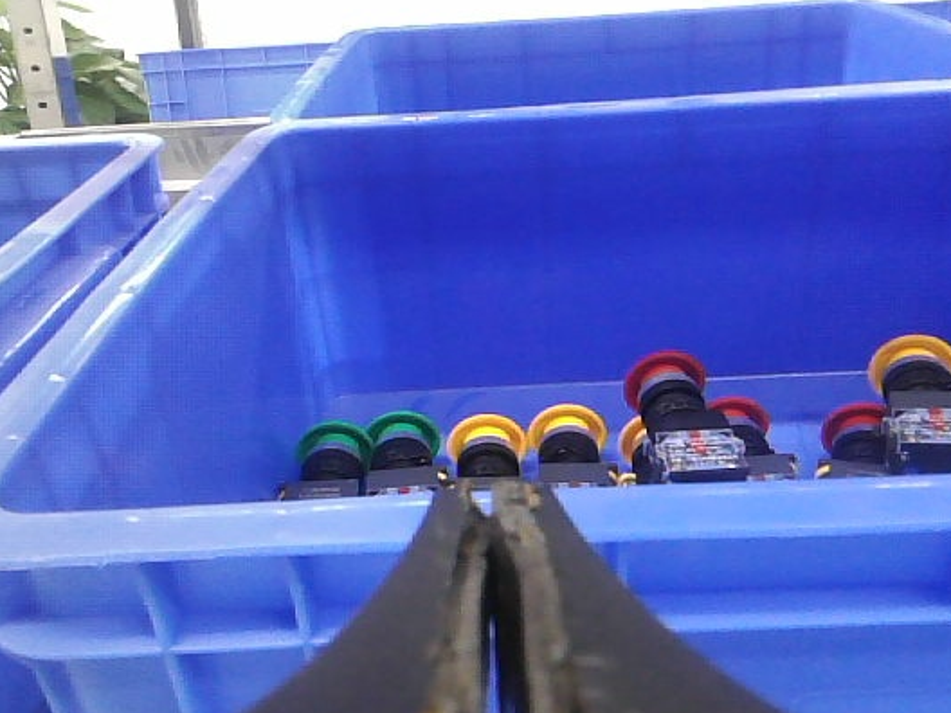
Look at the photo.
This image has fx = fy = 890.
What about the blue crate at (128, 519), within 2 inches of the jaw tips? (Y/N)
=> N.
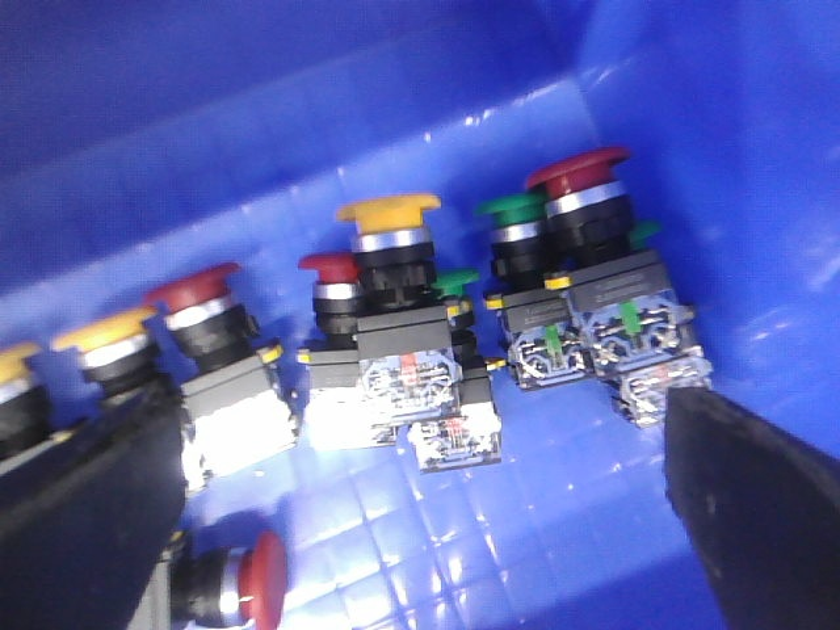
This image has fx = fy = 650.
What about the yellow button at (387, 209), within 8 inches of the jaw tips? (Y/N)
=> Y.
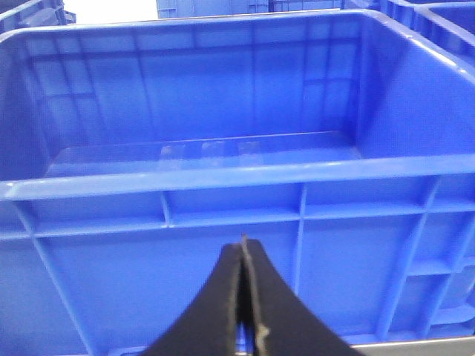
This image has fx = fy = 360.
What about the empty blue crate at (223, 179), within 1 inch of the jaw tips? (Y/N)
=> N.
